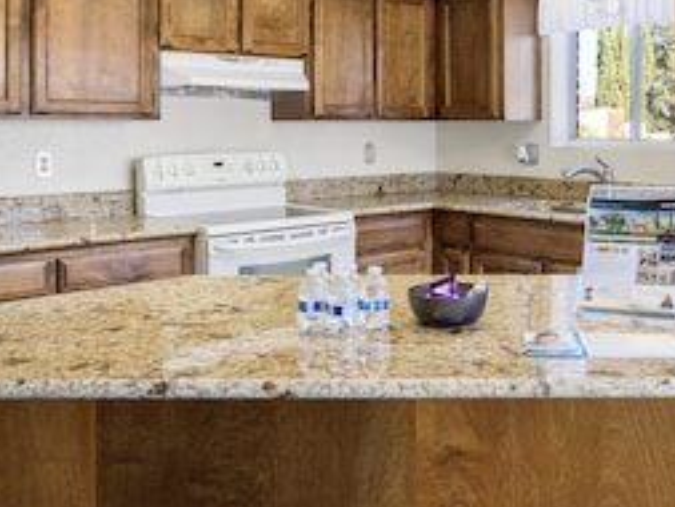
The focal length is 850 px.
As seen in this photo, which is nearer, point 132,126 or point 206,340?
point 206,340

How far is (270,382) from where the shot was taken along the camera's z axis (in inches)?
53.8

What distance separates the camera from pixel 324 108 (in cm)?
437

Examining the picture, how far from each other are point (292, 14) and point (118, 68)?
3.11ft

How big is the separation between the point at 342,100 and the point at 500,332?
117 inches

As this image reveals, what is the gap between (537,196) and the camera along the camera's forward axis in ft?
15.4

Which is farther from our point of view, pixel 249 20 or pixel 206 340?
pixel 249 20

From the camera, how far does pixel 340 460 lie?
1.57 meters

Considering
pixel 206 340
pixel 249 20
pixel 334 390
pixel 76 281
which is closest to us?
pixel 334 390

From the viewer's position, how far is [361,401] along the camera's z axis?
1.55 m

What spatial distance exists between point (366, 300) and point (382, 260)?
2.78 metres

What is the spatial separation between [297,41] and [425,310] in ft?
9.36

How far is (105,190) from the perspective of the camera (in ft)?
13.4

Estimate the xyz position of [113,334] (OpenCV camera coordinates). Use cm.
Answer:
(-41, 14, 169)

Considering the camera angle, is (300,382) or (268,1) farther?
(268,1)

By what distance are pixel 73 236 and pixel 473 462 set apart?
2.31 meters

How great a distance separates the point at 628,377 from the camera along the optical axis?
1316mm

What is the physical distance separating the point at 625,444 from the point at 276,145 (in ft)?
11.1

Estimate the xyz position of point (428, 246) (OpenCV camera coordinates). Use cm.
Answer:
(51, -4, 464)

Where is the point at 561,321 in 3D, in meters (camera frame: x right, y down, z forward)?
(0.46, 0.14, 1.71)

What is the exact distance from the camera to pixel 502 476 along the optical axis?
1507 mm

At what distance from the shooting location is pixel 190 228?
3.70 metres

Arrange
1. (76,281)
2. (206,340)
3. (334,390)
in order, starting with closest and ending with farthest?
(334,390) → (206,340) → (76,281)
